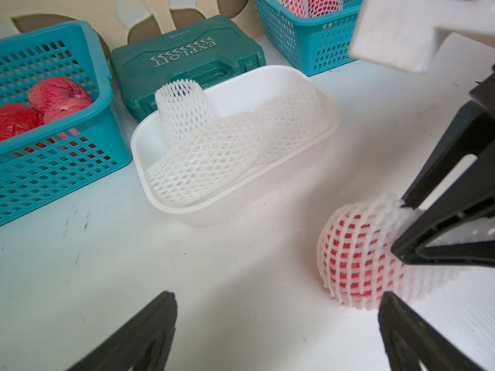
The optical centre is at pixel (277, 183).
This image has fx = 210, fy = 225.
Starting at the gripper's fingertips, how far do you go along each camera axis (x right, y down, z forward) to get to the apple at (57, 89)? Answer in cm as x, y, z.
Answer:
-32.6, -18.1, 21.0
